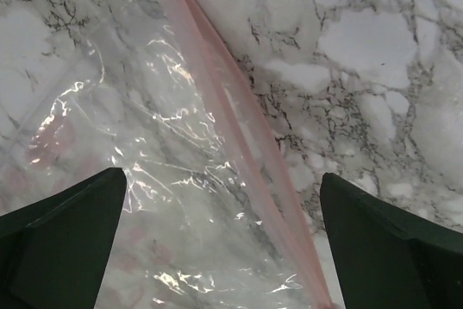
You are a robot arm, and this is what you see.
Prompt: Tell me the along-axis distance from the gripper's tips to the bag at x=154, y=125. Measure in millimetres.
Response: 89

Prompt: The bag at x=154, y=125 — left of the gripper or not? Write 1 for yes and 0 for no.
Response: 1

